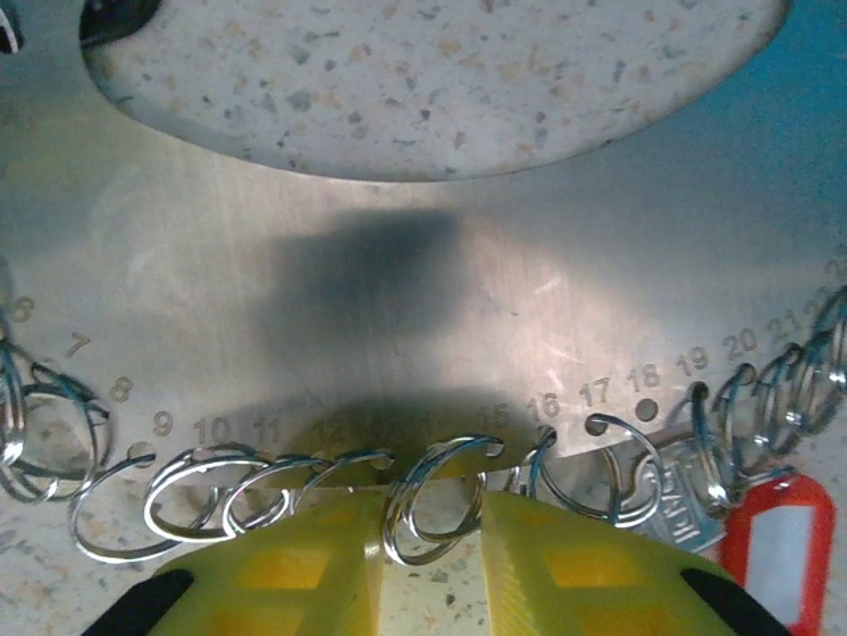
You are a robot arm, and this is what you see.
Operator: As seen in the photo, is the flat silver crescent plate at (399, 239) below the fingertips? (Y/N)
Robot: N.
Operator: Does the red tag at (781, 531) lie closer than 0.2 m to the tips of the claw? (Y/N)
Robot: Y.
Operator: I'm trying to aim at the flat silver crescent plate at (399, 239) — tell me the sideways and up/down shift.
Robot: 0.006 m left, 0.045 m up.
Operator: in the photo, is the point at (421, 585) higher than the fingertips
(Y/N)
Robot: N.
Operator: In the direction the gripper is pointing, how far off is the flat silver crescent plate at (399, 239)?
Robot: About 0.019 m.
